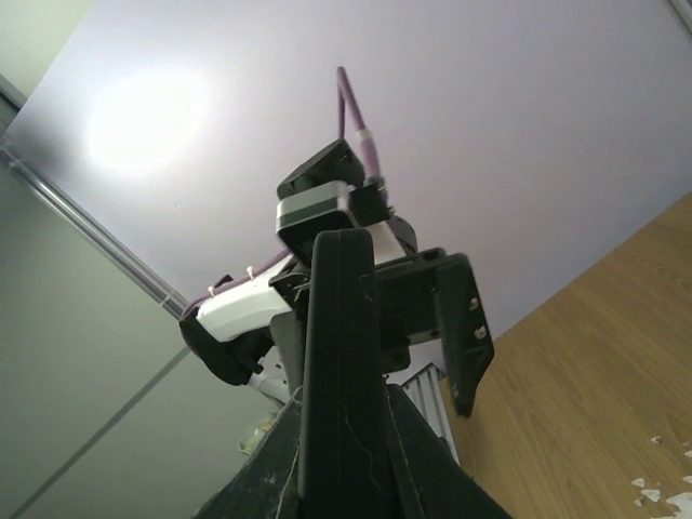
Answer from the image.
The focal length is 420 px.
Prompt: Estimate depth: point [150, 446]. Round it.
Response: 103 cm

Prompt: Say how far point [186, 294] is from point [464, 58]. Round it.
Response: 70 cm

Prompt: If you stretched a string from point [443, 415] straight to point [573, 202], how long would it be? Round it.
Response: 46 cm

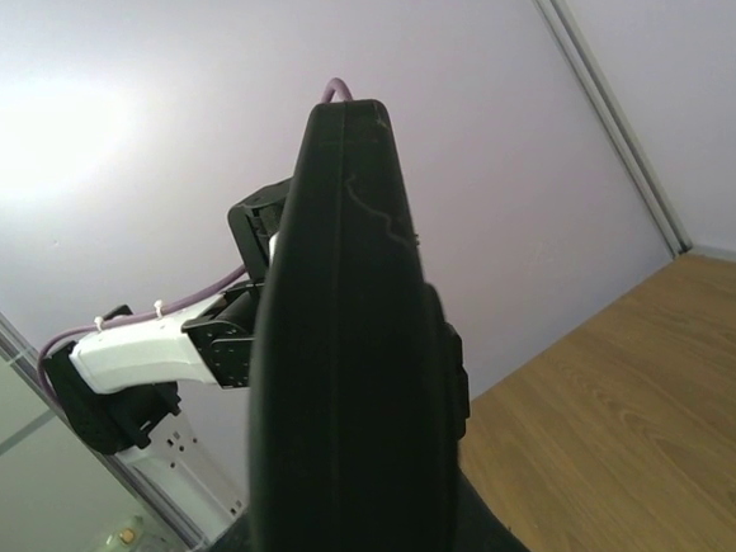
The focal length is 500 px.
Prompt: Estimate depth: point [694, 295]. Round it.
Response: 72 cm

Prompt: Say how far point [654, 353] is from point [631, 543]. Round it.
Response: 28 cm

Prompt: If you stretched a string from point [694, 295] straight to point [41, 57], how long would it be? Round it.
Response: 103 cm

